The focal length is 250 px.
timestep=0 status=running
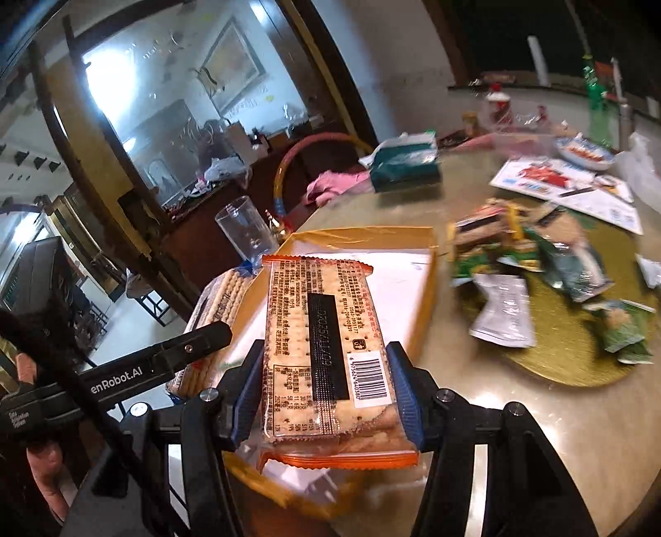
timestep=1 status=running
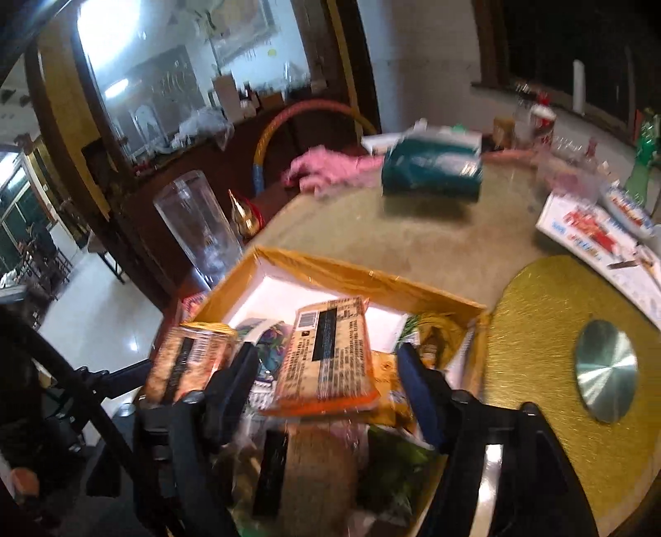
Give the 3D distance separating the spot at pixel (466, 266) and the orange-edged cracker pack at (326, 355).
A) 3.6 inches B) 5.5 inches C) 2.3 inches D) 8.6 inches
D) 8.6 inches
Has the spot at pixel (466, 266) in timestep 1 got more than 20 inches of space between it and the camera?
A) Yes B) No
B) No
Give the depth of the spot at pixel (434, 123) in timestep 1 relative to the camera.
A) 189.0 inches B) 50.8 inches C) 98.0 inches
B) 50.8 inches
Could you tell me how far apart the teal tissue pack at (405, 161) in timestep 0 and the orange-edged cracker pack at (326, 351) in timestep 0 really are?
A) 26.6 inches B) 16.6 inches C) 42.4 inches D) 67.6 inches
B) 16.6 inches
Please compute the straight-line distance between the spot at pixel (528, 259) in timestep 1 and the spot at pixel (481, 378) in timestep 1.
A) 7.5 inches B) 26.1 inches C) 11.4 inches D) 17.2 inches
A) 7.5 inches
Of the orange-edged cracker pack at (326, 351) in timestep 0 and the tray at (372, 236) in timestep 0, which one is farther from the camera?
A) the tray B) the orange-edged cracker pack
A) the tray
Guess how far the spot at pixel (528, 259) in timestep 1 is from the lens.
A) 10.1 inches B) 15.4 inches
A) 10.1 inches
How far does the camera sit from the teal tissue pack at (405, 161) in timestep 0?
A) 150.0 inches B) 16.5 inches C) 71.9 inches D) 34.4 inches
B) 16.5 inches
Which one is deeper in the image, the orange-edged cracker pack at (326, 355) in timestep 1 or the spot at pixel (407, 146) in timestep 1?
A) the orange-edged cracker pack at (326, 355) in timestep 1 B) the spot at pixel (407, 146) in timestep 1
B) the spot at pixel (407, 146) in timestep 1
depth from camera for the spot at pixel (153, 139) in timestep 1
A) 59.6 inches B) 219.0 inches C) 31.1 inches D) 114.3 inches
C) 31.1 inches
